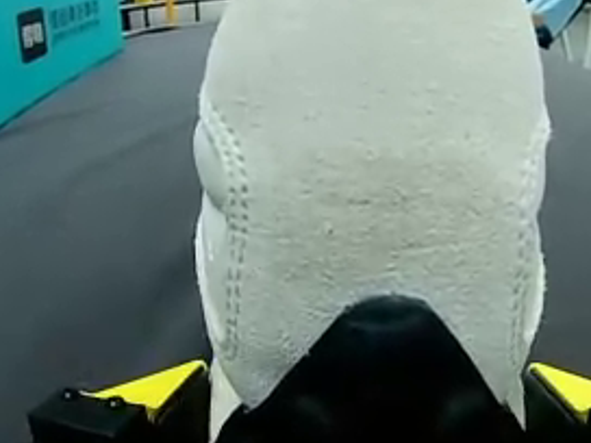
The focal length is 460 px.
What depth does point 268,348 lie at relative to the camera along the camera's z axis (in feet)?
0.30

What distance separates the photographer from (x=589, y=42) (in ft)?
8.31

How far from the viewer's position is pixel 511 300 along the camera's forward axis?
0.281 feet

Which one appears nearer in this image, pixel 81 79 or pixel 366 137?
pixel 366 137

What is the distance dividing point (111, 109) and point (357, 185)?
37.3 cm

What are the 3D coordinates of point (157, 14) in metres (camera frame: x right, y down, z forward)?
(-1.034, -1.449, 2.948)

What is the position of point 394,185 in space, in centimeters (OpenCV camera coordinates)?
(1.8, -0.6, 8.2)

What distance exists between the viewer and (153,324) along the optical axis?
15.9 cm

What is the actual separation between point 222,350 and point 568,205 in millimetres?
195

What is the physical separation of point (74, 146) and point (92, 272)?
175 millimetres

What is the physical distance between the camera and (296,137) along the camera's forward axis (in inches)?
3.28

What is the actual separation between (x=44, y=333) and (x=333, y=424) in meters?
0.13

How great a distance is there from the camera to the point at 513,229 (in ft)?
0.27

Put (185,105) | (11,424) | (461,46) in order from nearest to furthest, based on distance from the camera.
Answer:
1. (461,46)
2. (11,424)
3. (185,105)

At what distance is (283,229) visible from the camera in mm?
87

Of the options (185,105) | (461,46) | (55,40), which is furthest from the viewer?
(55,40)

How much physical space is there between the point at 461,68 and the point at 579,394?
7.5 cm

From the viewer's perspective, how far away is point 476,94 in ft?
0.26

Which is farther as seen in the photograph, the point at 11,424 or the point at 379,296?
the point at 11,424

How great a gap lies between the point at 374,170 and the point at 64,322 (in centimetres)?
14.0

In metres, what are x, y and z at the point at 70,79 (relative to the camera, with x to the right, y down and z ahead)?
(-0.304, -0.180, 0.537)

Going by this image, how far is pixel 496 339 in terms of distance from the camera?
0.09 m

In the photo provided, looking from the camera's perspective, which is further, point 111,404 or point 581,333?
point 581,333
